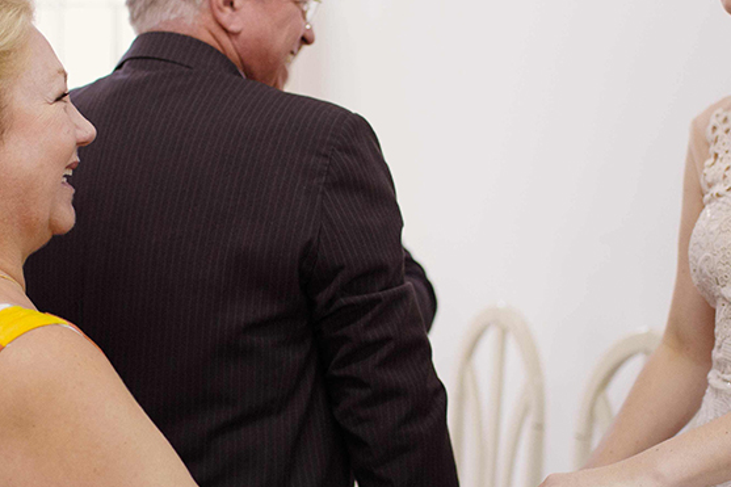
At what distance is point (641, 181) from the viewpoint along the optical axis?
2127 mm

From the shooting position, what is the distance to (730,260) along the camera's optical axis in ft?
4.28

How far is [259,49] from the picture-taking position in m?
1.37

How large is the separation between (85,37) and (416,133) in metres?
1.42

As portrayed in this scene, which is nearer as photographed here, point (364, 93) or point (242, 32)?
point (242, 32)

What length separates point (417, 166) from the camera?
3.42m

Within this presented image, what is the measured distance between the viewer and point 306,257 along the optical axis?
119 cm

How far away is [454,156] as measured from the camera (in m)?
3.12

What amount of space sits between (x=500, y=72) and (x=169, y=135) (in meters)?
1.69

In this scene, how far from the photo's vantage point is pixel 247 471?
3.91 ft

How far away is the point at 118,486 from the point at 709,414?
0.86 m

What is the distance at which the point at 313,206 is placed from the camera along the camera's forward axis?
3.90 ft

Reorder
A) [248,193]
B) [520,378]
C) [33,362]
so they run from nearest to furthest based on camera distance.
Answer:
[33,362]
[248,193]
[520,378]

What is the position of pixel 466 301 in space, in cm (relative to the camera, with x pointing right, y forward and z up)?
(30, 311, -17)

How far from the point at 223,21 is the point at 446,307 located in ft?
6.89

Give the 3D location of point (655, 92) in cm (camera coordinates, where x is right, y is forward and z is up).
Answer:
(57, 208, 30)

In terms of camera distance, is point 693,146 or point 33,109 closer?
point 33,109

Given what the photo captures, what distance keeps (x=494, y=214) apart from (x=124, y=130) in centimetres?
174

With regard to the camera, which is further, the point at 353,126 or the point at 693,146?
the point at 693,146

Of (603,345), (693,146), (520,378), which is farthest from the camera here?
(520,378)

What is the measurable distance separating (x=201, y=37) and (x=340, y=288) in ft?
1.25

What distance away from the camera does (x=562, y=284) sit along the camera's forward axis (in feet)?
8.04

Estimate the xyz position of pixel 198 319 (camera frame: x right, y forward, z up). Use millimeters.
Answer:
(-186, 1183, -85)
